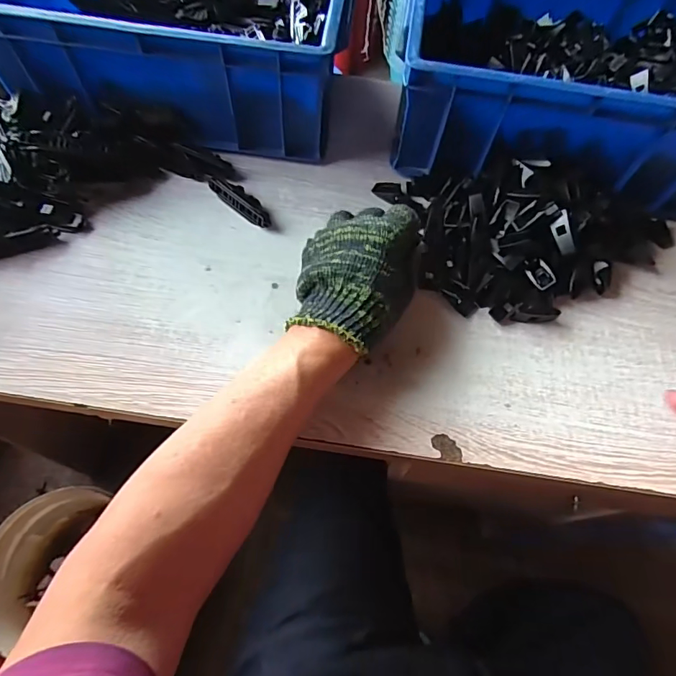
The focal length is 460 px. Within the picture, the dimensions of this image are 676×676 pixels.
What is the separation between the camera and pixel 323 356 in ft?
1.106

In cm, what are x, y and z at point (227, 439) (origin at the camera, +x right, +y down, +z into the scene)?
(-7.2, 6.6, 29.7)

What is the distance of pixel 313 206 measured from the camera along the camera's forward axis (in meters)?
0.477

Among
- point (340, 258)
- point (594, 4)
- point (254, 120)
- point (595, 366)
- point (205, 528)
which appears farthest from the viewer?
point (594, 4)

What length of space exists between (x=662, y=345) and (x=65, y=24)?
600 mm

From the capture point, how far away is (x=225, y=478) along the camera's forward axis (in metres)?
0.286

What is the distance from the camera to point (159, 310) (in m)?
0.413

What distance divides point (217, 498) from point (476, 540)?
908mm

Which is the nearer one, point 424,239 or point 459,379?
point 459,379

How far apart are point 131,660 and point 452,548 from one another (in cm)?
93.0

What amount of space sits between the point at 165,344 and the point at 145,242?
114mm

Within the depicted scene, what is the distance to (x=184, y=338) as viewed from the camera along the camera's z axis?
0.402m

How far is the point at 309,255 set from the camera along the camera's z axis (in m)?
0.393

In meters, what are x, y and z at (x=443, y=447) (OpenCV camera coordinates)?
(0.086, 0.089, 0.372)

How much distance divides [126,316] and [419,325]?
263mm

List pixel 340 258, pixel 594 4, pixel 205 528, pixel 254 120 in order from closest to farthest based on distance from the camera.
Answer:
pixel 205 528 → pixel 340 258 → pixel 254 120 → pixel 594 4

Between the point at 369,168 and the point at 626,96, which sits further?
the point at 369,168

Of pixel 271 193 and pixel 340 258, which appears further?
pixel 271 193

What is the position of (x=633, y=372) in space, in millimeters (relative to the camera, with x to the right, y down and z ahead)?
(267, 31, 412)

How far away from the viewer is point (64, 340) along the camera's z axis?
392 millimetres

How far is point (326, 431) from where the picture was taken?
369 millimetres

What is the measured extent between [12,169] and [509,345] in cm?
49.2

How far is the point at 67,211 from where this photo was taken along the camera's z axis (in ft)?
1.445
